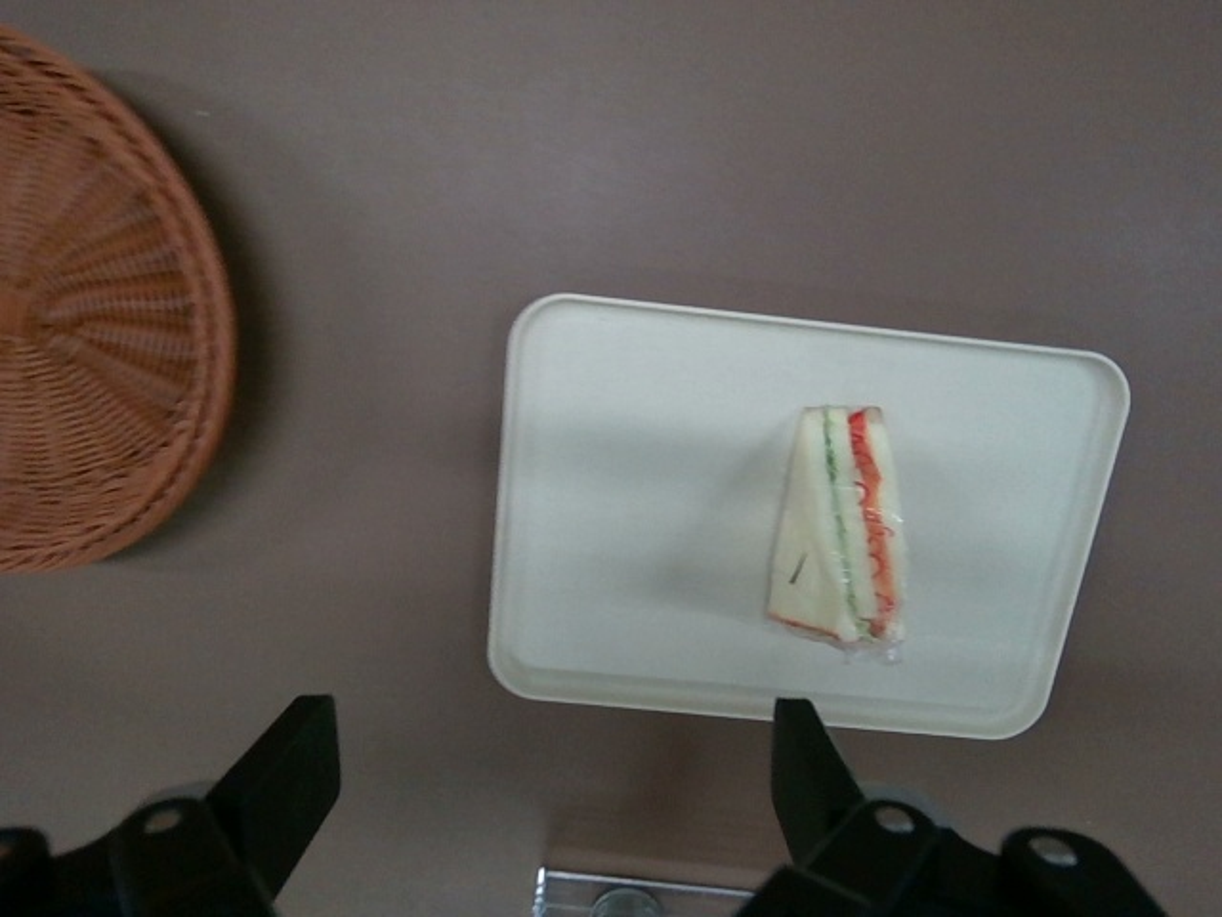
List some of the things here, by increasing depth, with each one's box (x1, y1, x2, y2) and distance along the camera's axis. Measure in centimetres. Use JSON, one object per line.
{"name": "clear plastic object", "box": [768, 405, 907, 663], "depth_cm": 40.1}
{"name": "brown wicker basket", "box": [0, 27, 235, 571], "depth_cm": 43.1}
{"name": "white rectangular tray", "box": [489, 294, 1128, 737], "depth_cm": 46.0}

